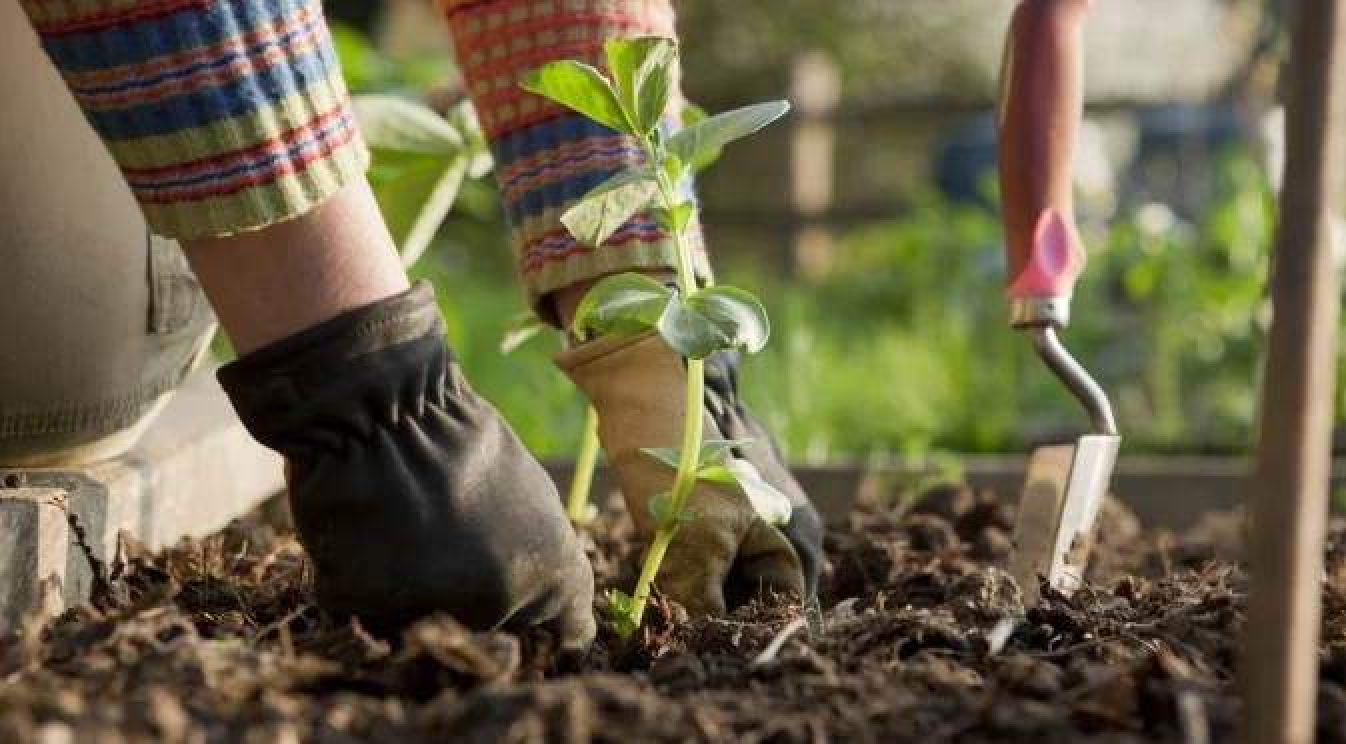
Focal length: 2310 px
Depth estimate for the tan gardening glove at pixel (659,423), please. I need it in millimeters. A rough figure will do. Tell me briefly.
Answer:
About 1184 millimetres from the camera.
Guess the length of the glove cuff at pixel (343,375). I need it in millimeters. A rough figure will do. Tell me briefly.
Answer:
Estimated 96 millimetres.
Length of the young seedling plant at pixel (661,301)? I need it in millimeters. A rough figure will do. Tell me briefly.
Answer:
It measures roughly 268 millimetres.
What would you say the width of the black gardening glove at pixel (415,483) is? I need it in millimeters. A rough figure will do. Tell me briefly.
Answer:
I'd say 104 millimetres.
